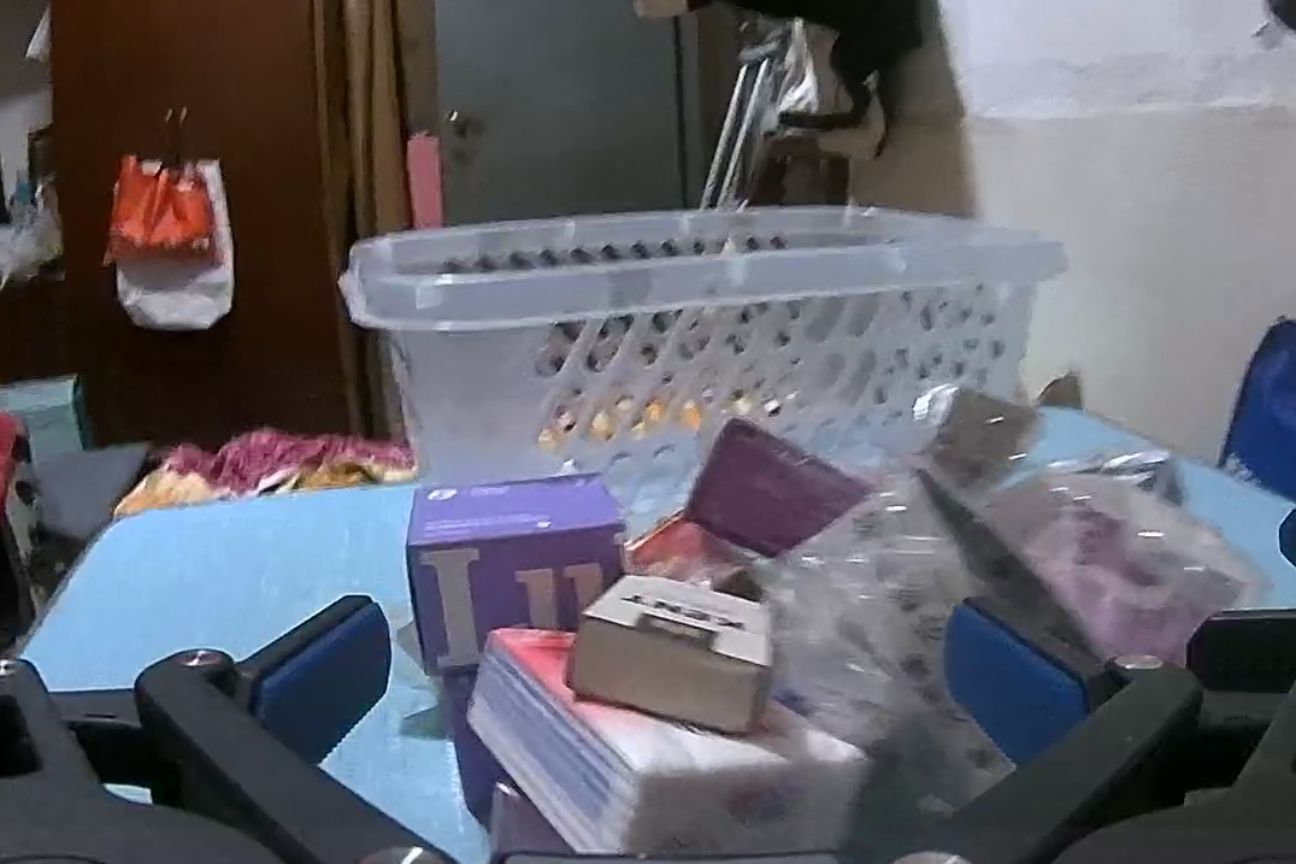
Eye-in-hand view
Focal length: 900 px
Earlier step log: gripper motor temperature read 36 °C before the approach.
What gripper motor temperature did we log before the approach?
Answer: 36 °C
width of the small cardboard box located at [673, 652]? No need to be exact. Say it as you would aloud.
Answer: Thirty-eight millimetres
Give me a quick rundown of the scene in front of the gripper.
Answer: A light blue table holds a pile of small boxes and clear plastic packaging, with a big translucent basket behind them. The room behind has a brown wooden panel with bags hanging on it, a grey door and a pale wall. The black gripper's blue-padded fingers sit on either side of the pile.
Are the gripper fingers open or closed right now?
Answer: Open
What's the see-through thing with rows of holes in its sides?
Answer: It's a plastic storage basket.
